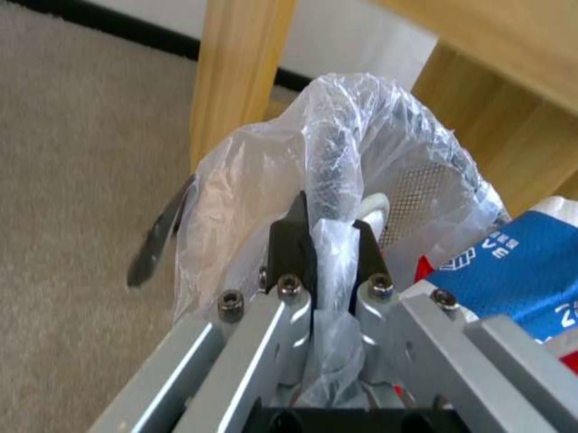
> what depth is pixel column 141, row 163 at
57.4 cm
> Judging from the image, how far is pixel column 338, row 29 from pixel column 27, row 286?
89.8 cm
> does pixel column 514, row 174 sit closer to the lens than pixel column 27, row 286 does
no
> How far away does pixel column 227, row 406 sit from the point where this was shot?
6.1 cm
